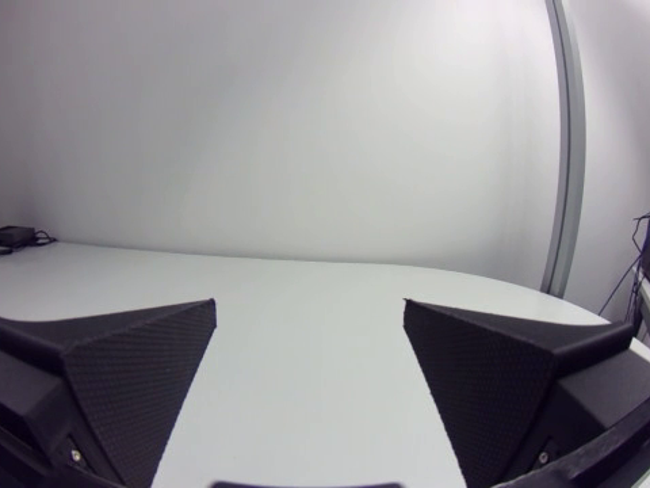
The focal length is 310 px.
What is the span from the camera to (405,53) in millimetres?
658

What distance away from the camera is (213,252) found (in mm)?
811

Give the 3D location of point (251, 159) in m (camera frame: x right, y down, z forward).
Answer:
(-0.185, -0.212, 0.740)

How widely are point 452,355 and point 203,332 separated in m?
0.080

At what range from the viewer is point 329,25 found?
2.094 feet

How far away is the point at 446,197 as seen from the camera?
764 millimetres

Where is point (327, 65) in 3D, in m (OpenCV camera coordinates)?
(0.008, -0.438, 0.672)

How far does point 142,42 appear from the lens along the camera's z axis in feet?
2.079

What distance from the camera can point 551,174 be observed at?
2.419ft

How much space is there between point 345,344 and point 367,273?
1.032 feet

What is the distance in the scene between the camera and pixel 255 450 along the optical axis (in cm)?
23.2

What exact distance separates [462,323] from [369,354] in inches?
13.72

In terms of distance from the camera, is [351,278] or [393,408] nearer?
[393,408]

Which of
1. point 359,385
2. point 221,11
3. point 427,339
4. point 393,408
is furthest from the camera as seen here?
point 221,11

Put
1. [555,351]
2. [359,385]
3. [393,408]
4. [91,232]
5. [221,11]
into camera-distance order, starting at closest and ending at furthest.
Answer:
[555,351] → [393,408] → [359,385] → [221,11] → [91,232]

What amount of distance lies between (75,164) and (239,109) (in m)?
0.602

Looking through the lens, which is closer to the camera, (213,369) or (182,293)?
(213,369)

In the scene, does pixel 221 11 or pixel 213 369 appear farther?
pixel 221 11

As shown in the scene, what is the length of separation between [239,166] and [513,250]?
2.687ft

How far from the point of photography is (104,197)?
76.5cm

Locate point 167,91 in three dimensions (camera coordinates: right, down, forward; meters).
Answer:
(-0.426, -0.409, 0.683)

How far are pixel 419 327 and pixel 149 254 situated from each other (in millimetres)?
843

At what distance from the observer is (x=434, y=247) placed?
803 mm
